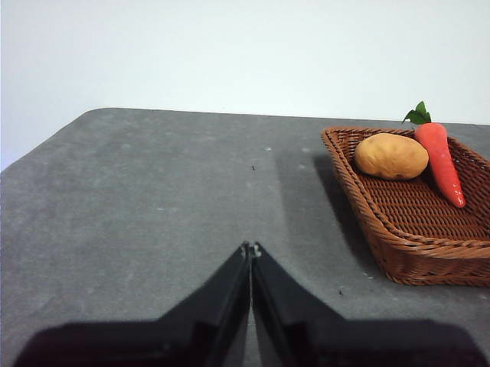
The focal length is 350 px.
Seen from the camera, the wicker basket lies at a depth of 27 cm.
The width of the yellow-orange rounded fruit is 6 cm.
